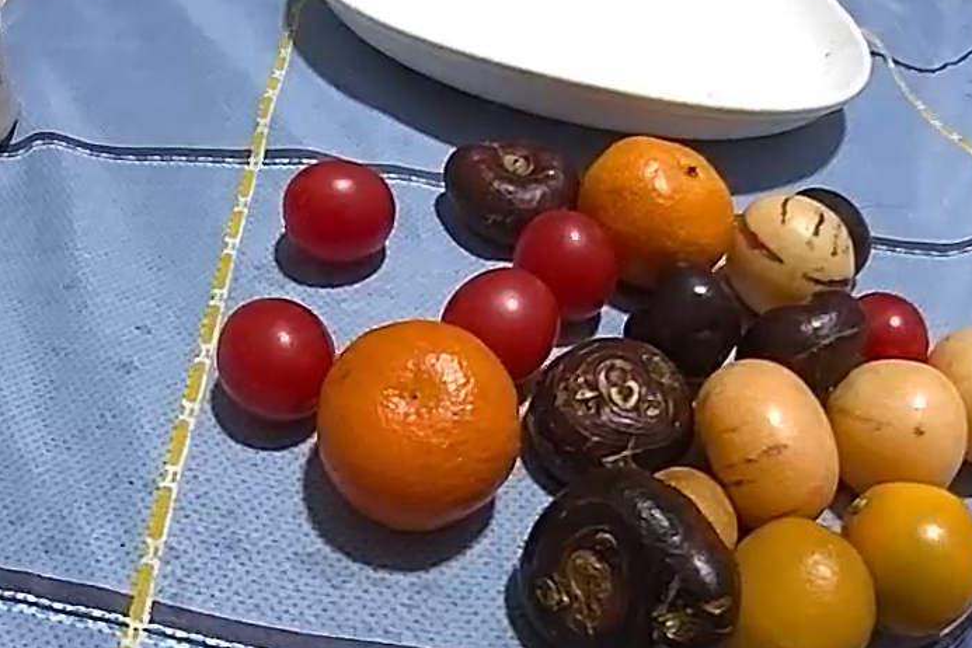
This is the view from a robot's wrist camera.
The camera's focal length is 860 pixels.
Operator: After the wrist spins the camera half a turn around its viewing axis, where would the dark wrinkled fruit @ (623, 577) be relative to the big orange @ (413, 411): left or right?
Robot: Left
Operator: In the camera's image, would moving the big orange @ (413, 411) straight to the right head it toward the dark wrinkled fruit @ (623, 577)?
Robot: Yes
